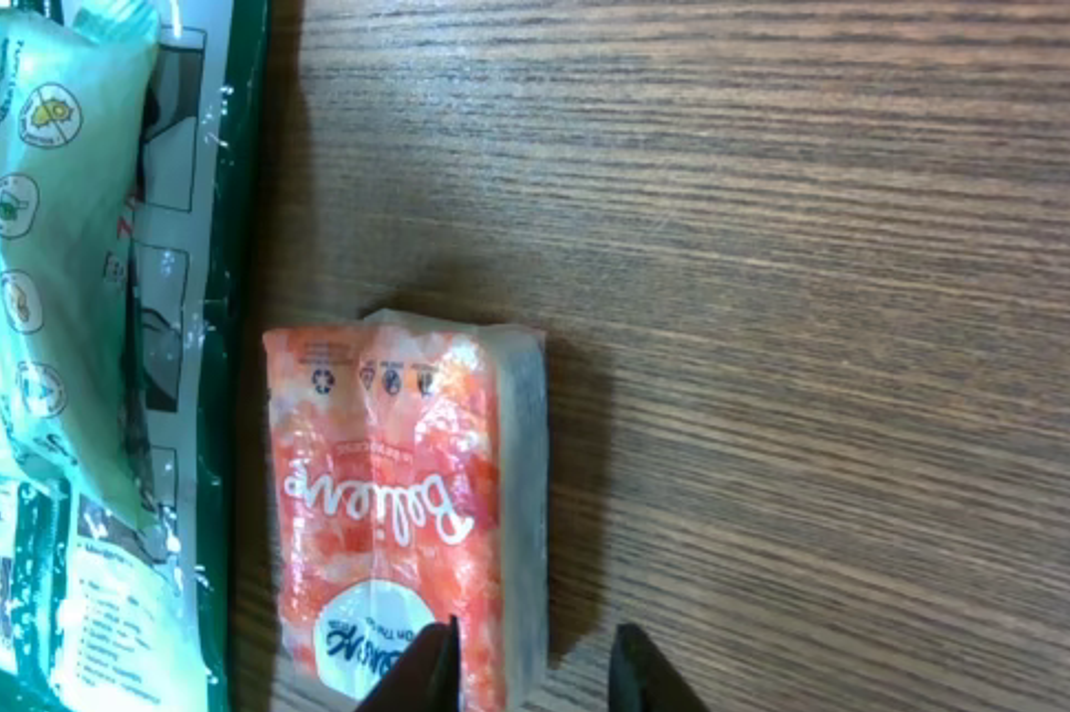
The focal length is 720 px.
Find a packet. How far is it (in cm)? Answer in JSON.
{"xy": [411, 444], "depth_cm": 12.6}
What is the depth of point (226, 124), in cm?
15.5
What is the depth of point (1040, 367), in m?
0.11
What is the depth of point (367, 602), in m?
0.14
